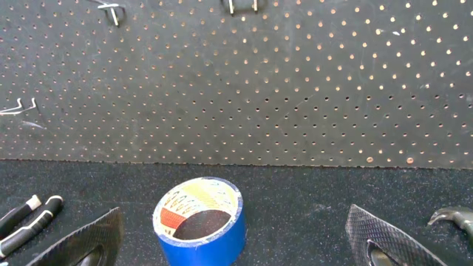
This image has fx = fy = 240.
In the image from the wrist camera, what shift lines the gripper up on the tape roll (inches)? Slide 1.9 inches to the left and 5.9 inches down.
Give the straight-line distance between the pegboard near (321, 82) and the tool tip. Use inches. Roughly 9.8 inches.
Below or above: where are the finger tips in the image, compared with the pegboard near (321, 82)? The finger tips appear below the pegboard near (321, 82) in the image.
